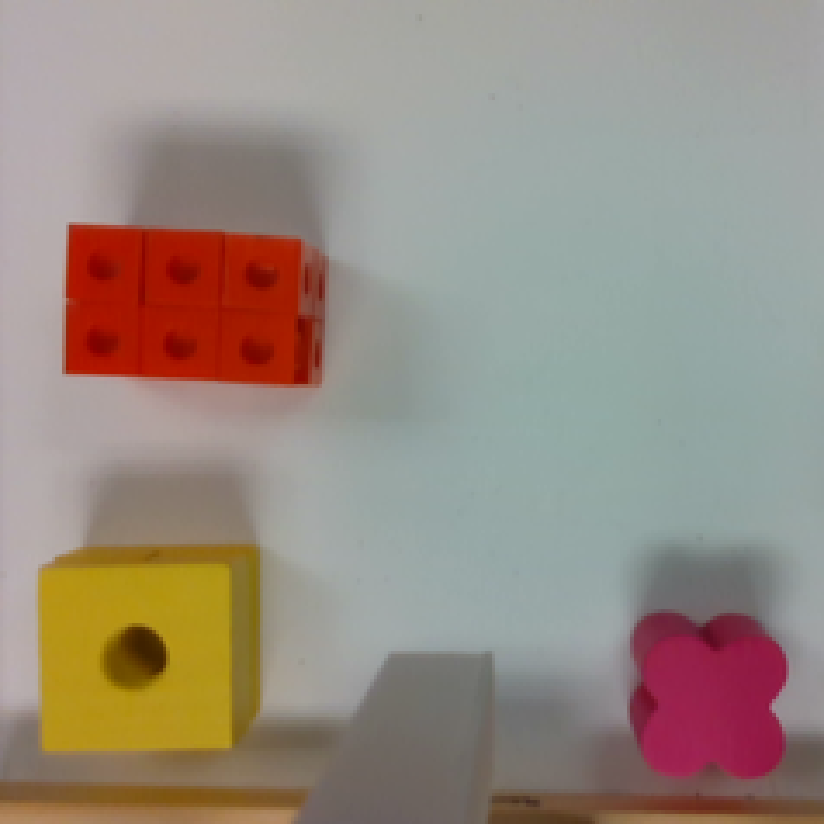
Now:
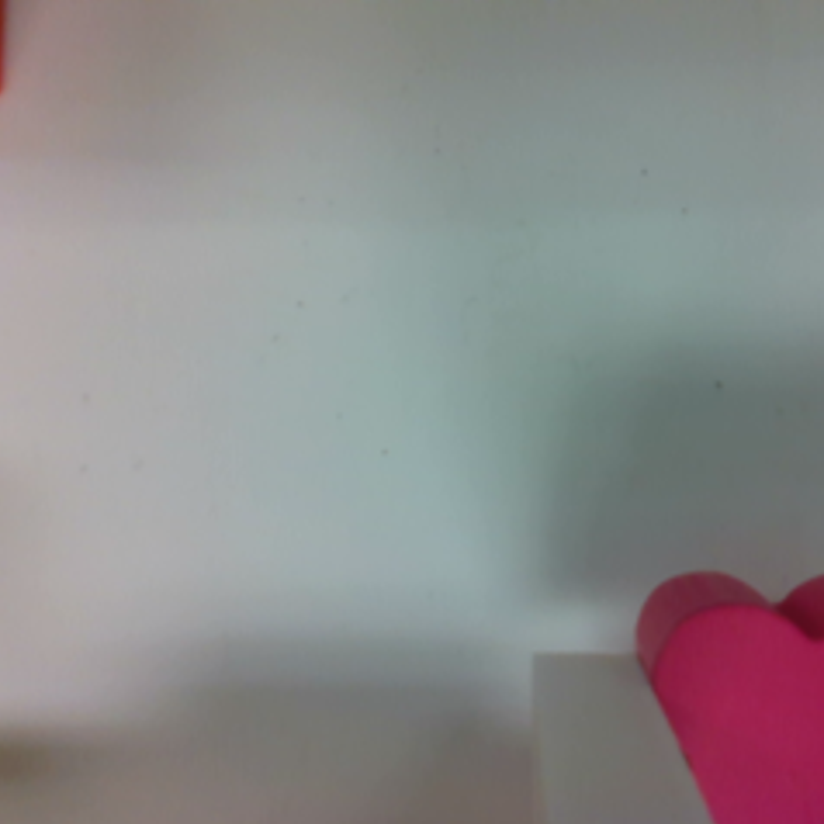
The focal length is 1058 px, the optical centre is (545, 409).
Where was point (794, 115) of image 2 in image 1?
[742, 390]
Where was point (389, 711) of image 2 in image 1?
[516, 712]
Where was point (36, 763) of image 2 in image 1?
[329, 736]
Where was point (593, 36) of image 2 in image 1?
[631, 348]
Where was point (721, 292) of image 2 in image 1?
[701, 486]
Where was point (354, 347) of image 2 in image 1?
[500, 516]
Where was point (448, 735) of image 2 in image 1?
[547, 726]
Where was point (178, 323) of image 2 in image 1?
[407, 503]
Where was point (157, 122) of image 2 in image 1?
[398, 398]
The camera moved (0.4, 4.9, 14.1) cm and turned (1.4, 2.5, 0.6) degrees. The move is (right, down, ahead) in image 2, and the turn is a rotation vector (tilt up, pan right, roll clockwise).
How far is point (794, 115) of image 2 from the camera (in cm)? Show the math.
Match in image 1: (742, 390)
Lens distortion: small
Without the rotation = (742, 390) rotated by (-1.4, -2.5, -0.6) degrees = (694, 414)
Disparity in y = 414 − 115 = 299 px
Pixels from centre = 414 − 409 = 5 px
Depth = (focal length × move down − pixels from centre × move ahead) ÷ disparity = (1058 × 4.9 − 5 × 14.1) ÷ 299 = (5184.2 − 70.5) ÷ 299 = 5113.7 ÷ 299 = 17.1 cm
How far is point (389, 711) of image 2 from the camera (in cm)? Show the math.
Match in image 1: (516, 712)
Lens distortion: small
Without the rotation = (516, 712) rotated by (-1.4, -2.5, -0.6) degrees = (473, 741)
Disparity in x = 473 − 389 = 84 px
Pixels from centre = 473 − 545 = -72 px
Depth = (focal length × move right − pixels from centre × move ahead) ÷ disparity = (1058 × 0.4 − (-72) × 14.1) ÷ 84 = (423.2 − (-1015.2)) ÷ 84 = 1438.4 ÷ 84 = 17.1 cm
